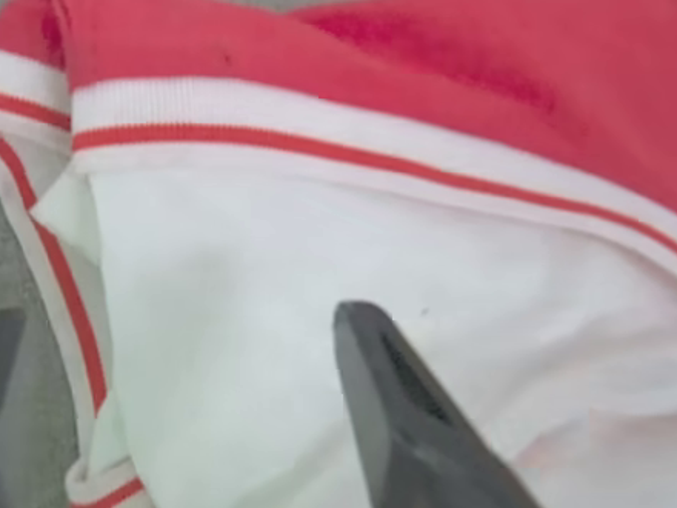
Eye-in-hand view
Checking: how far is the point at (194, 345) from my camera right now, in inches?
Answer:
about 5.9 in
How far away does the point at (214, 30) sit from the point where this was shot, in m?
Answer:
about 0.162 m
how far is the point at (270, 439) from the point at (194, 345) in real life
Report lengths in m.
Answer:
about 0.024 m
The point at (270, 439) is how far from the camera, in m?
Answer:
about 0.152 m
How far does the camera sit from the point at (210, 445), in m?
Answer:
about 0.147 m
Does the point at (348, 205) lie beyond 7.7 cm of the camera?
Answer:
yes
